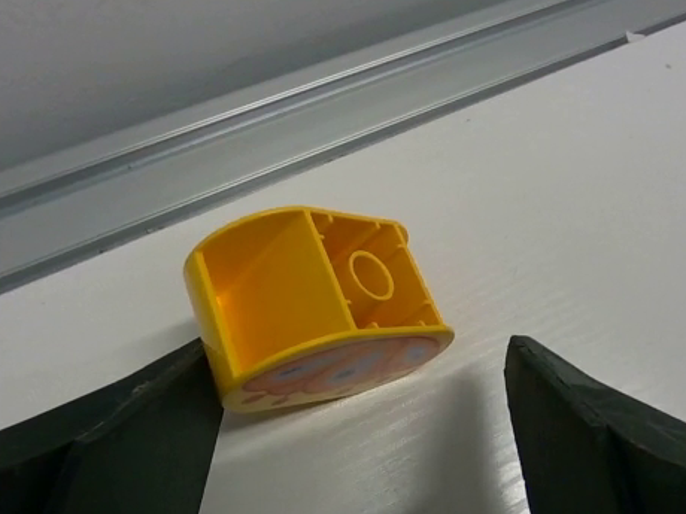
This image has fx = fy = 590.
<question>Depth estimate for point <516, 131>, please. Roughly is fine.</question>
<answer>201 mm.</answer>
<question>What's the z-distance of point <469, 8> from the camera? Roughly is fine.</question>
<answer>274 mm.</answer>
<question>For this image, determine the depth of point <324, 292>. Roughly is fine.</question>
<answer>109 mm.</answer>
<question>Answer this for the image: point <108, 3> closer to the camera than point <315, 108>? Reply YES or NO.</question>
<answer>YES.</answer>
<question>Has point <421, 306> got more than 50 mm of space between it and the camera? Reply YES or NO.</question>
<answer>YES.</answer>
<question>Give me the depth of point <225, 18>. Roughly is fine.</question>
<answer>220 mm.</answer>
<question>Now find how far point <516, 131> is from point <421, 306>. Roughly is fine.</question>
<answer>101 mm.</answer>
